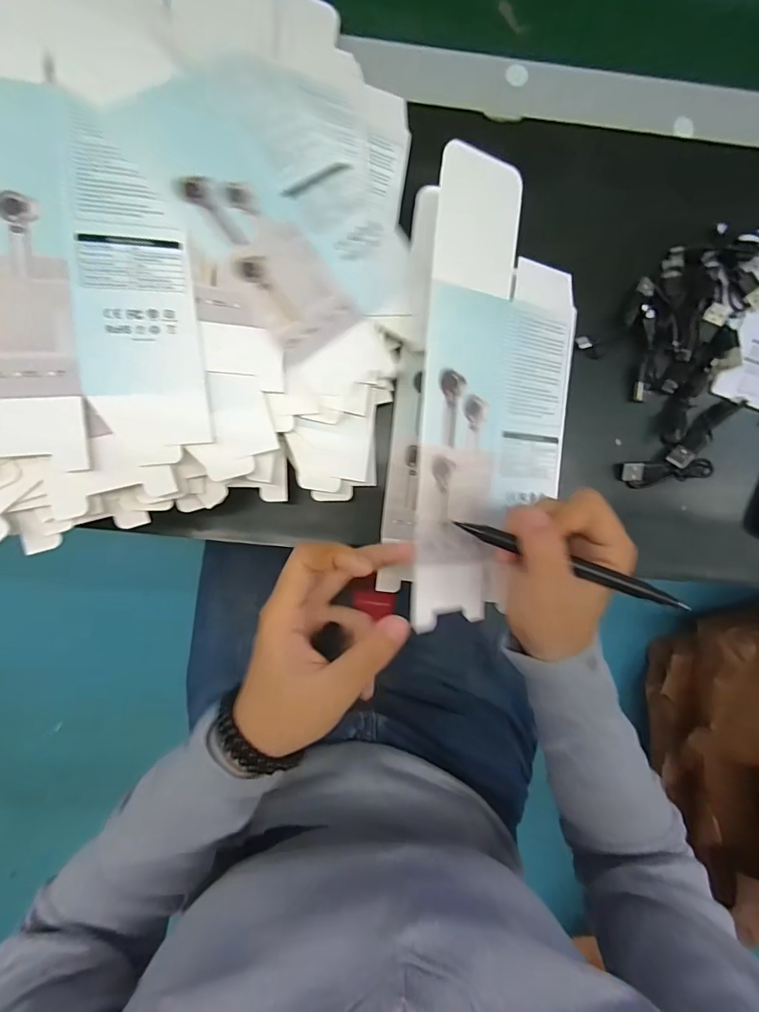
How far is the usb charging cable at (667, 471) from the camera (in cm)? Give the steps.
Opposite edges: (616, 476), (714, 470)
Physical size parallel to the image plane: about 6.8 cm
Size in the image = sqrt((714 - 616)^2 + (476 - 470)^2) = 98 px
Focal length: about 460 px
Distance from the camera = focal length * physical size / size in the image = 460 * 6.8 / 98 = 31.9 cm
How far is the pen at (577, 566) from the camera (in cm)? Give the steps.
Opposite edges: (452, 523), (689, 607)
Physical size parallel to the image plane: about 13.4 cm
Size in the image = sqrt((689 - 452)^2 + (607 - 523)^2) = 251 px
Distance from the camera = focal length * physical size / size in the image = 460 * 13.4 / 251 = 24.6 cm
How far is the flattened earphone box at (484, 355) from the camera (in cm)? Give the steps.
Opposite edges: (502, 161), (472, 619)
Physical size parallel to the image plane: about 28.8 cm
Size in the image = sqrt((502 - 472)^2 + (619 - 161)^2) = 459 px
Distance from the camera = focal length * physical size / size in the image = 460 * 28.8 / 459 = 28.9 cm
